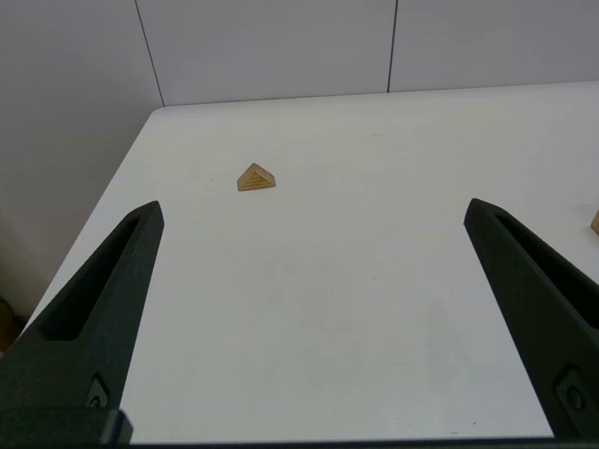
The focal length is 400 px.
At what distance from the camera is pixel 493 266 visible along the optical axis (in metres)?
0.110

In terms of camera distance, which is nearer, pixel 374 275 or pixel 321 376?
pixel 321 376

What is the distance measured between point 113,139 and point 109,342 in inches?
30.41

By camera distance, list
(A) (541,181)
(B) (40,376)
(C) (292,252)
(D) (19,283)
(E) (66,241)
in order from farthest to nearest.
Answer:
1. (D) (19,283)
2. (E) (66,241)
3. (A) (541,181)
4. (C) (292,252)
5. (B) (40,376)

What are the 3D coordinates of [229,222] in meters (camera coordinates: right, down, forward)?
(-0.079, -0.002, 0.457)

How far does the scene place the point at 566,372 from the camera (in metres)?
0.079

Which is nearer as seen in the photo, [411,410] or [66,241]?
[411,410]

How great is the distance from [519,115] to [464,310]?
41.6cm

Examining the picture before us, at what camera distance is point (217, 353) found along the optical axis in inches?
12.91

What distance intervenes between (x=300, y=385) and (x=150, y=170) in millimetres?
378

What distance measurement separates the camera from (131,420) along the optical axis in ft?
0.941

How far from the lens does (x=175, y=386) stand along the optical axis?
0.307 m

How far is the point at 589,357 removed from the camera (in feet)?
0.239

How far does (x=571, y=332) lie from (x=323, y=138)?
54.2 cm

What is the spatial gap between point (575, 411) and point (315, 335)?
0.271 metres

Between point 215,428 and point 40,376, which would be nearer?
point 40,376

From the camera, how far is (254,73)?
68.7 centimetres

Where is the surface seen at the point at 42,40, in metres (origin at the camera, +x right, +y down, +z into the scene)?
(-0.415, -0.297, 0.638)

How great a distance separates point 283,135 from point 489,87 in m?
0.383

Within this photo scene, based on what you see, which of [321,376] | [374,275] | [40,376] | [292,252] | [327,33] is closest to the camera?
[40,376]

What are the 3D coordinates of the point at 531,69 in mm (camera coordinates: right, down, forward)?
(396, -265, 695)

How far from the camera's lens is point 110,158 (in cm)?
78.5

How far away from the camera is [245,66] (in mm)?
677
